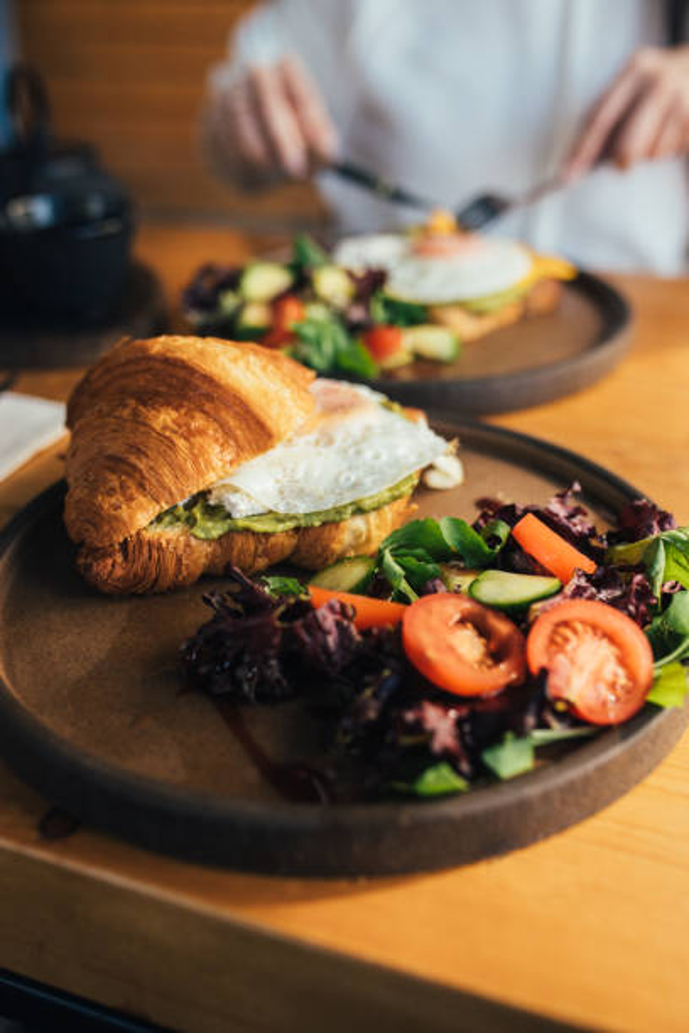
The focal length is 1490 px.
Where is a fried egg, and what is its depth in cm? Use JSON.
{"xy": [331, 456], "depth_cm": 57.7}
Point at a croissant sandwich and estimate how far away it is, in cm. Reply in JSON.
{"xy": [230, 465], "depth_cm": 55.2}
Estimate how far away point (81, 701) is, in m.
0.498
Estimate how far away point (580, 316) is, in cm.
78.1
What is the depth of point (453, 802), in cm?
45.4
